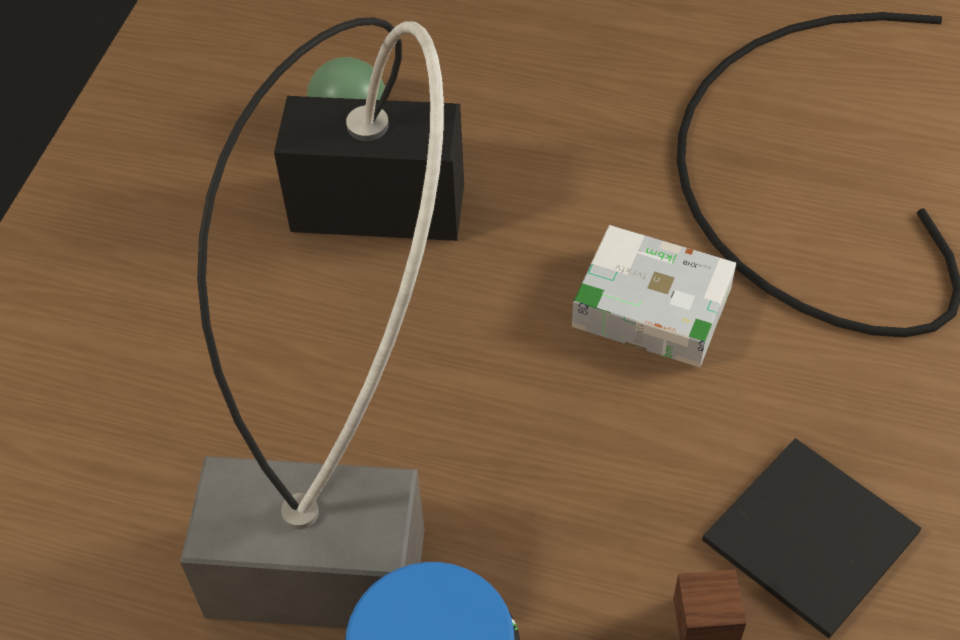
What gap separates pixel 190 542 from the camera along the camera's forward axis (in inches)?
29.34

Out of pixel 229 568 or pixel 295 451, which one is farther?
pixel 295 451

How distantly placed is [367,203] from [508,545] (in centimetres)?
25.2

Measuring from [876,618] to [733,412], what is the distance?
0.15m

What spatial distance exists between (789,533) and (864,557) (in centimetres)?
4.4

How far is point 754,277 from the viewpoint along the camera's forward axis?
0.93 m

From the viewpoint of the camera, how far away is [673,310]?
88.4cm

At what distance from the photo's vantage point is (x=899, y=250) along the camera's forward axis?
94.4 cm

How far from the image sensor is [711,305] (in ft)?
2.90

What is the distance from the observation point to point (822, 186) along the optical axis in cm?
97.8

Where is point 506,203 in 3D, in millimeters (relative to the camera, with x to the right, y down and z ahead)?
(18, -81, 976)

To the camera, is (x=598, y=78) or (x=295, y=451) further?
(x=598, y=78)

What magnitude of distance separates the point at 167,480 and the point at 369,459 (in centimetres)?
12.3

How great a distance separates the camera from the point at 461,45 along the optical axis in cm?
106.9

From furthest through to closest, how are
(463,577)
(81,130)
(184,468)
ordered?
(81,130) > (184,468) > (463,577)

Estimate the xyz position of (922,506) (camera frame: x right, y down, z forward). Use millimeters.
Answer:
(261, 110, 831)

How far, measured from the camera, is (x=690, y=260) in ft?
2.98
